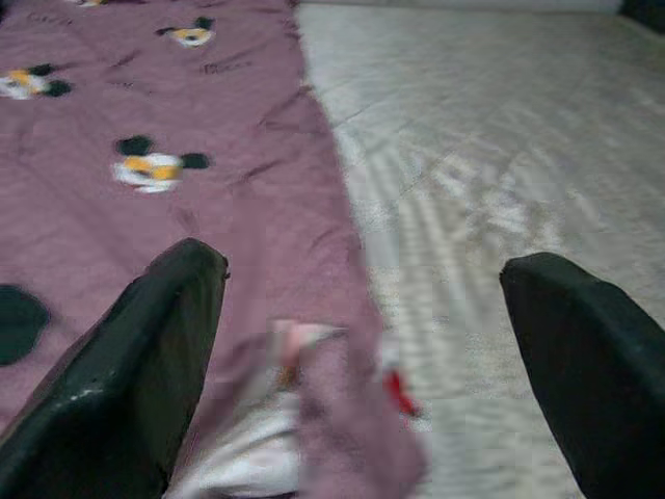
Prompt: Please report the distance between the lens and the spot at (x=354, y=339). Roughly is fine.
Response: Its depth is about 33 cm.

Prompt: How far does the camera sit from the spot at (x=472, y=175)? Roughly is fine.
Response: Roughly 68 cm.

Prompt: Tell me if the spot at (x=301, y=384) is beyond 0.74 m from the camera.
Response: No.

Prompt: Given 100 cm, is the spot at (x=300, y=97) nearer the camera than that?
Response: Yes.

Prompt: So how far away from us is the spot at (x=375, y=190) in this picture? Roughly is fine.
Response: About 63 cm from the camera.

